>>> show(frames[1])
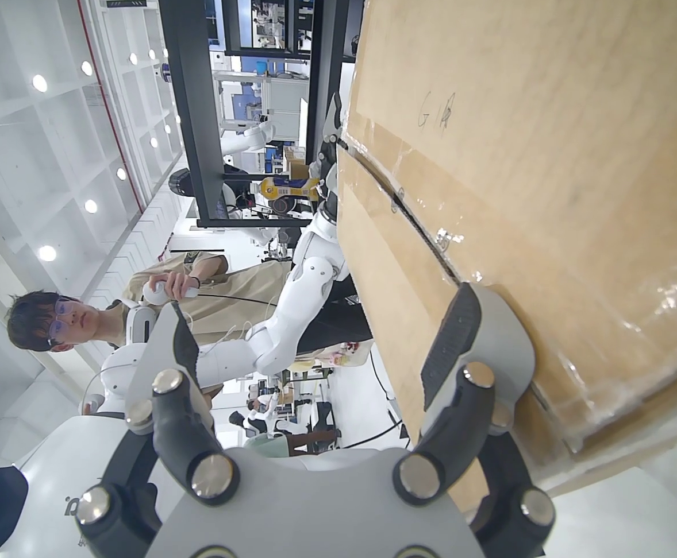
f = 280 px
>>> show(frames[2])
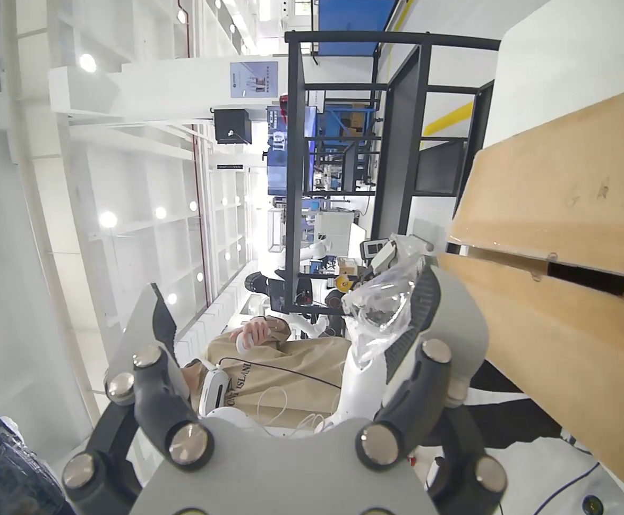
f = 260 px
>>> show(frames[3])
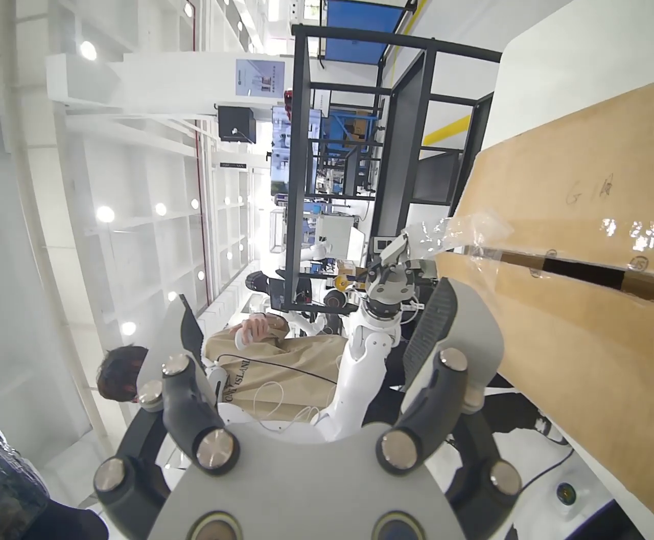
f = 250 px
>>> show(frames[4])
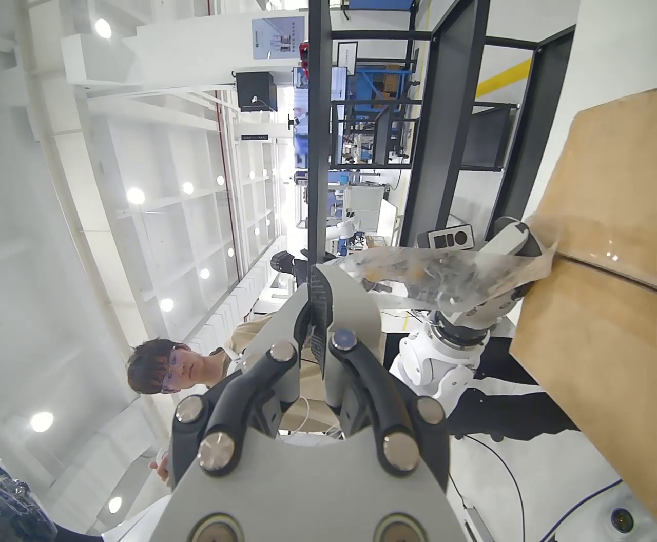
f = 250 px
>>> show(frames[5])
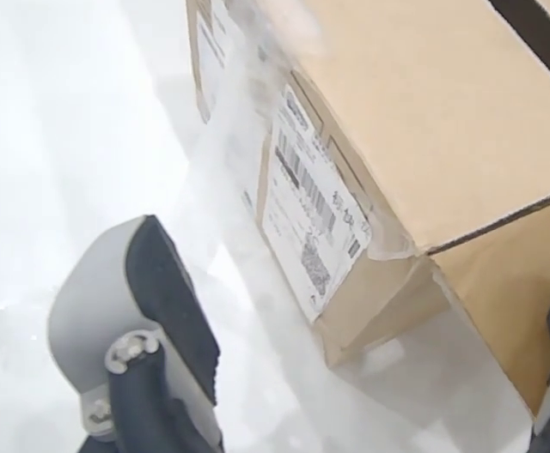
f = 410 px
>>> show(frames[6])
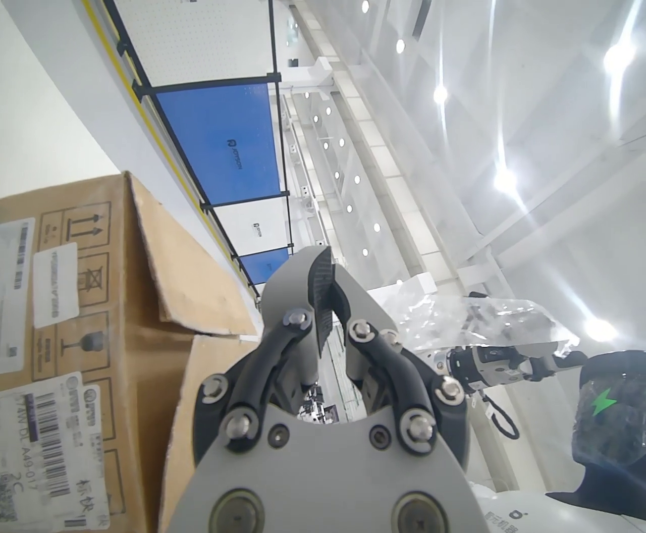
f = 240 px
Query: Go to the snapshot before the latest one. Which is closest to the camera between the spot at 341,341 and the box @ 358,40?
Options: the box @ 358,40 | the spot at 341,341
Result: the box @ 358,40
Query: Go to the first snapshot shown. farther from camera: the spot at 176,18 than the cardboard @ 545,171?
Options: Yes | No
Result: Yes
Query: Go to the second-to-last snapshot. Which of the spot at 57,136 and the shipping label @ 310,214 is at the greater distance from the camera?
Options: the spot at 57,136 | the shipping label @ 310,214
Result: the spot at 57,136
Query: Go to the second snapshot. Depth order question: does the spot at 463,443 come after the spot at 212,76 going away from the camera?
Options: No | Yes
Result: No
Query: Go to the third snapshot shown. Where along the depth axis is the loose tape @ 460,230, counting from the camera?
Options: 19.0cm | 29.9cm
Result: 29.9cm
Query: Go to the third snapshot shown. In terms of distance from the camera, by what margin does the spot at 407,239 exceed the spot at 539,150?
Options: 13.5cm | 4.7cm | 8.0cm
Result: 13.5cm
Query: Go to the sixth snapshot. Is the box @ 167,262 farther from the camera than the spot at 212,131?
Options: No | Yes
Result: No
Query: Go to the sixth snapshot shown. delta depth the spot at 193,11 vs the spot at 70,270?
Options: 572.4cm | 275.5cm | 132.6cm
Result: 132.6cm
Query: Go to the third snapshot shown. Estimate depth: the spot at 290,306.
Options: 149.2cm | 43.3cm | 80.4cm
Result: 80.4cm
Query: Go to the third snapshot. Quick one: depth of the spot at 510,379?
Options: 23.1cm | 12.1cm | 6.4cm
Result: 23.1cm
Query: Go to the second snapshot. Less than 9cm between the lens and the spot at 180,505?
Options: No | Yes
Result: Yes
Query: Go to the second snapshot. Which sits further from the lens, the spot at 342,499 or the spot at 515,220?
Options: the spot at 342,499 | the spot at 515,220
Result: the spot at 515,220
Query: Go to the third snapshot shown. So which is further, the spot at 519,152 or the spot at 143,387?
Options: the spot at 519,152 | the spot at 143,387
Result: the spot at 519,152
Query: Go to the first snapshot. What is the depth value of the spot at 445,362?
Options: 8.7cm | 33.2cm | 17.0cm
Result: 8.7cm
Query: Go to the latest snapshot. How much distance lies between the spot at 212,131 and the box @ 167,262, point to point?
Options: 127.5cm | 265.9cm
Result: 265.9cm
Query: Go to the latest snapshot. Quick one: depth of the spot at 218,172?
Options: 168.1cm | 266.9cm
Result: 266.9cm
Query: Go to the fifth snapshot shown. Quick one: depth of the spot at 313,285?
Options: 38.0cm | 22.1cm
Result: 22.1cm
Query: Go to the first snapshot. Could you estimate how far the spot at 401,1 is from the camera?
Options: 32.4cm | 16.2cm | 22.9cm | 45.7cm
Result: 16.2cm
